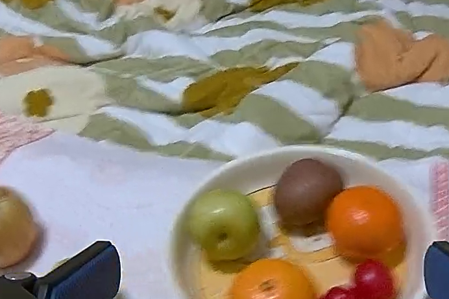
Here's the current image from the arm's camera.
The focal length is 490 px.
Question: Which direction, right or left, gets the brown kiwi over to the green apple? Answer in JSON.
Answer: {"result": "left"}

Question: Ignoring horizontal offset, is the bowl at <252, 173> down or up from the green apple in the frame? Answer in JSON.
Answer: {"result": "up"}

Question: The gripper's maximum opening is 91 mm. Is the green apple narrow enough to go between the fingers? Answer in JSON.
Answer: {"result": true}

